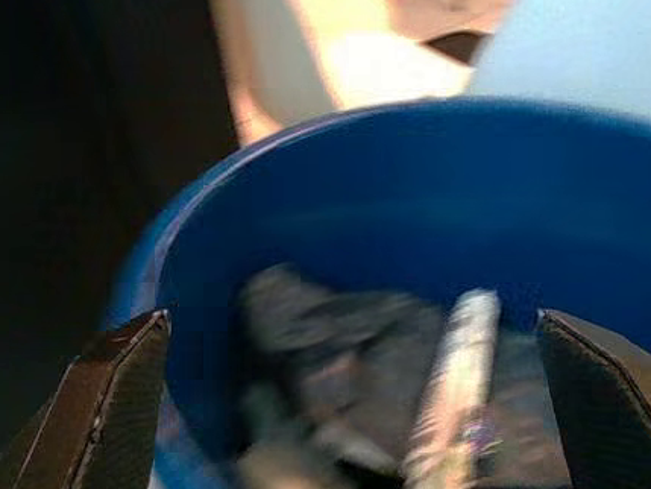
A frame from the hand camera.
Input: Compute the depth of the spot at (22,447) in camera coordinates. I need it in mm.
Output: 74
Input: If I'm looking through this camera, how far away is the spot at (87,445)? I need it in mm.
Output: 74
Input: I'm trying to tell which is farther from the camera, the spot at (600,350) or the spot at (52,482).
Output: spot at (600,350)
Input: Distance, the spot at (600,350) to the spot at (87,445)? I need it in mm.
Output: 74
